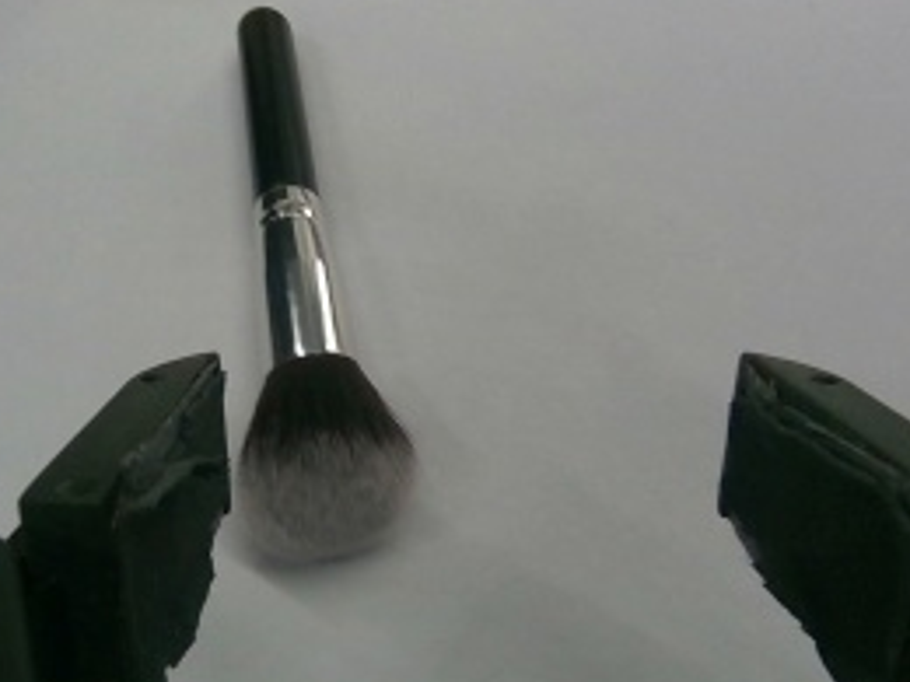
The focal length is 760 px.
Someone sees this photo directly on a screen. Which half, right or left, should they look at to find the silver ferrule at pixel (288, 218)?

Left

If this photo were placed immediately to the left of another photo, would the silver ferrule at pixel (288, 218) be closer to the join than to this photo's outer edge?

No

